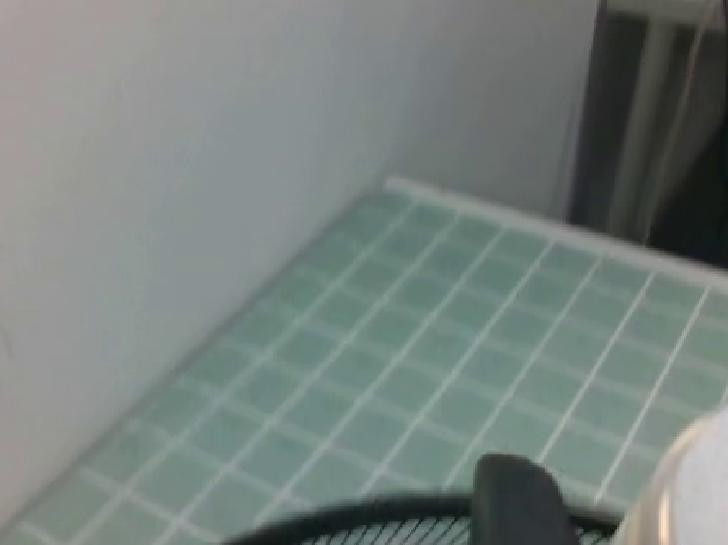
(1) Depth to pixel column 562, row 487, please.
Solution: Approximately 0.100 m.
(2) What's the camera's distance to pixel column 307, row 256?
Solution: About 0.769 m from the camera.
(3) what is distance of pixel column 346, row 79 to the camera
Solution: The depth is 0.766 m.
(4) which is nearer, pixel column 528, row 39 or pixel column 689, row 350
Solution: Pixel column 689, row 350 is in front.
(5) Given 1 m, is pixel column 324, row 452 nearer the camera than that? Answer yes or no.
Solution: Yes
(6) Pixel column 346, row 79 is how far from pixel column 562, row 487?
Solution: 0.689 m
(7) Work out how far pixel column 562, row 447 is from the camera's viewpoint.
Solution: 0.610 m from the camera.
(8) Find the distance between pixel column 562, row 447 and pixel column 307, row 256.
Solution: The distance is about 0.259 m.
